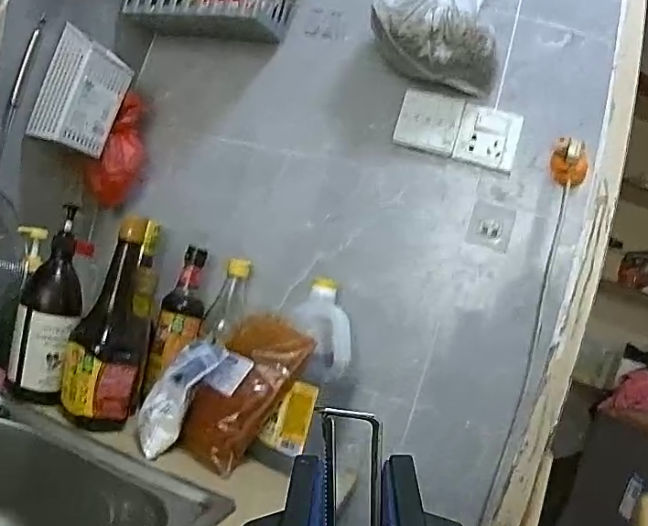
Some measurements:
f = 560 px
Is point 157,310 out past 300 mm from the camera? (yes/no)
Yes
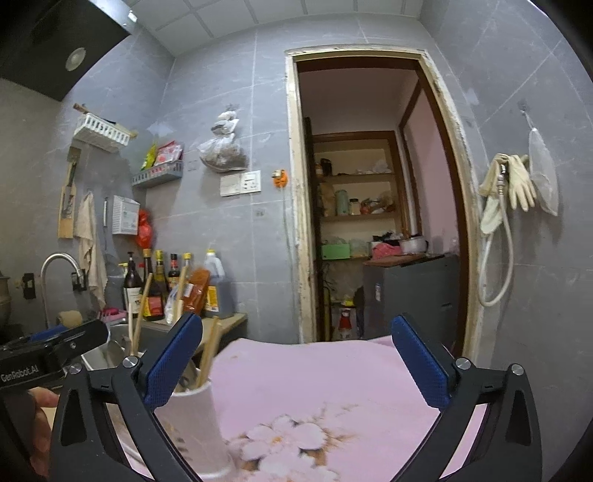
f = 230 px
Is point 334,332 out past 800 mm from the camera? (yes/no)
Yes
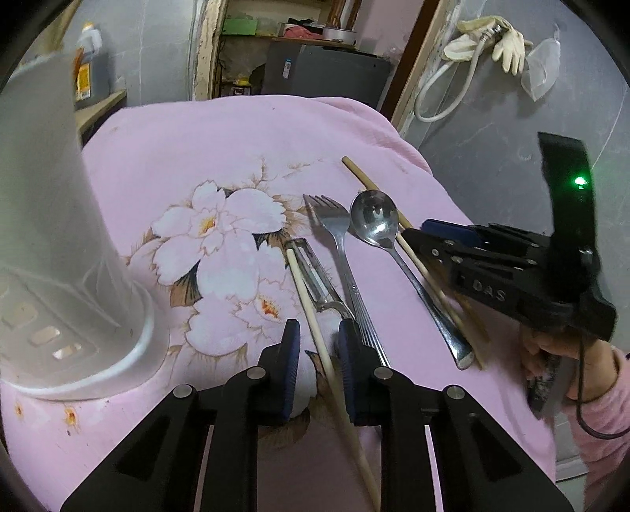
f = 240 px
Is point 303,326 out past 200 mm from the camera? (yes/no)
No
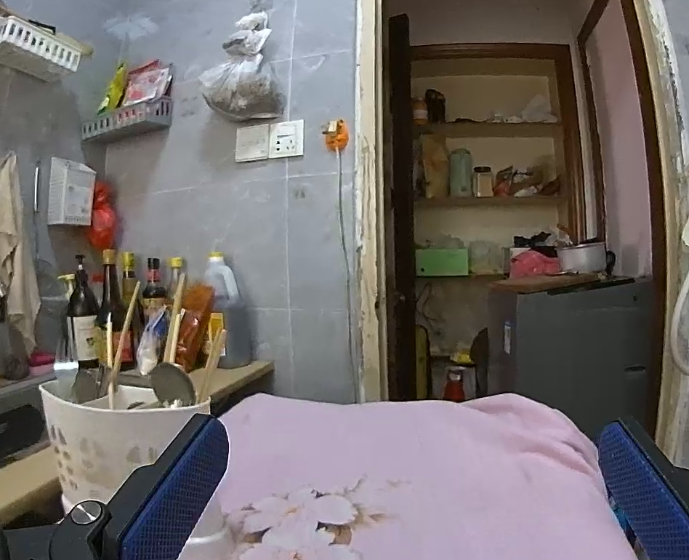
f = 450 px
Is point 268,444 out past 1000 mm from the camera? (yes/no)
No
